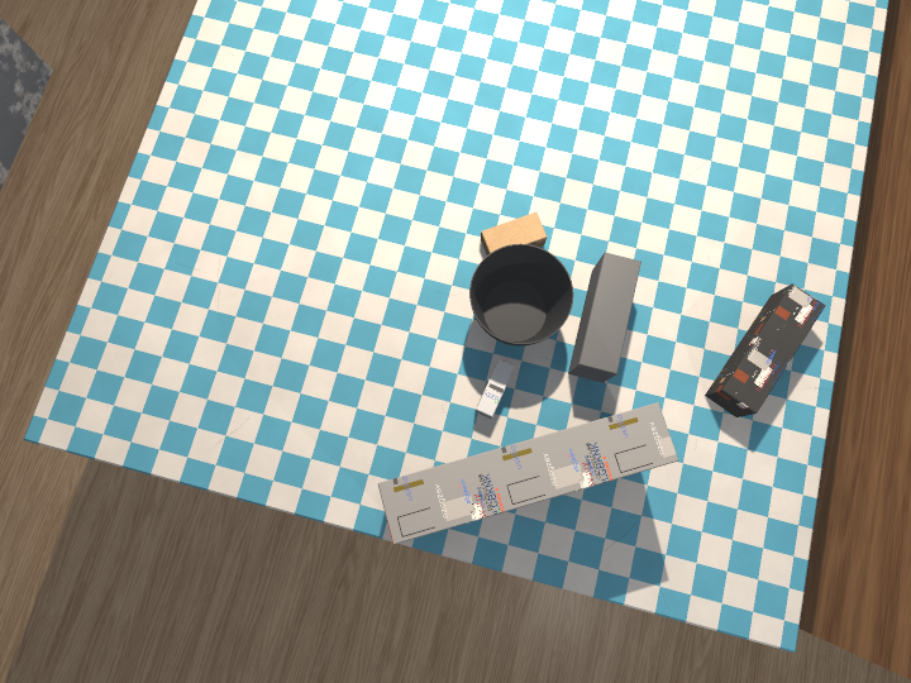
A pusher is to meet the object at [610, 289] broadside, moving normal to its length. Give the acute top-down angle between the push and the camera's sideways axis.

15 degrees.

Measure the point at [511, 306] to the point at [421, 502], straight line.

9 inches.

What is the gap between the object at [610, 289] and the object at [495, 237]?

2 inches.

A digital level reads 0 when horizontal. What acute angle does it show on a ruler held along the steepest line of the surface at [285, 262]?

0 degrees.

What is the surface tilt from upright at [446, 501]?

90 degrees.

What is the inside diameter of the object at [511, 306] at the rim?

4 inches.

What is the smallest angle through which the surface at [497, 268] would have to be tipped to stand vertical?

14 degrees.

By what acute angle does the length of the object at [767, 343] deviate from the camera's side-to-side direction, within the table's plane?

54 degrees.

